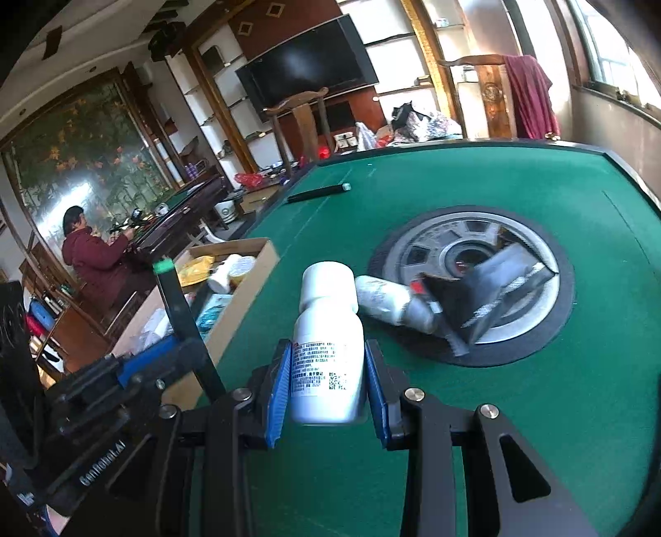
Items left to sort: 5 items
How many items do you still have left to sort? I have 5 items left to sort.
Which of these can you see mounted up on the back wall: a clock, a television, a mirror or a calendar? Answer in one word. Television
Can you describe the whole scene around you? I'm at a green-topped table in a room with wooden chairs, shelves and a wall-mounted TV. A white bottle is between my gripper's jaws, with a dark packet on a round grey and black disc beyond it and an open cardboard box to the left. Further back on the left, a person in a dark red top sits near another table.
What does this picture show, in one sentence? It shows a gripper with a white bottle between its jaws over a green table, in a room with a seated person, chairs and shelves.
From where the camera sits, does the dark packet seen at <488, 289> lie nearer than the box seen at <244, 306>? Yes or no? Yes
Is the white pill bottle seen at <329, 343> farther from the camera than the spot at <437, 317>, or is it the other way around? The spot at <437, 317>
